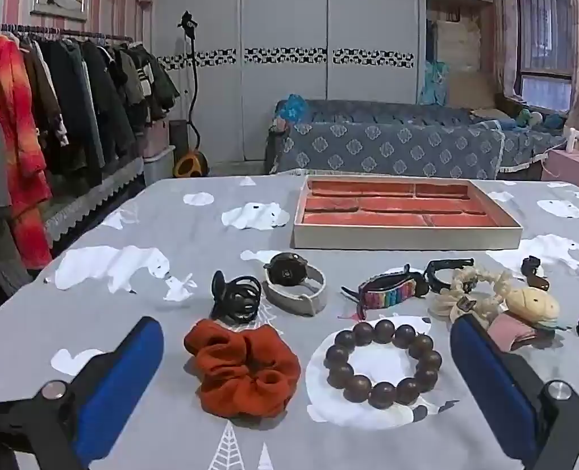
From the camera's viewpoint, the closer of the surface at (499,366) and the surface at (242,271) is the surface at (499,366).
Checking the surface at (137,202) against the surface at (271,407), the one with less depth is the surface at (271,407).
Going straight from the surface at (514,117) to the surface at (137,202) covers 3.717 m.
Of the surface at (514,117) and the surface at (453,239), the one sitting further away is the surface at (514,117).
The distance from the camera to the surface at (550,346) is 0.255 m.
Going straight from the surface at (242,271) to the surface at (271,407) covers 0.225 m.
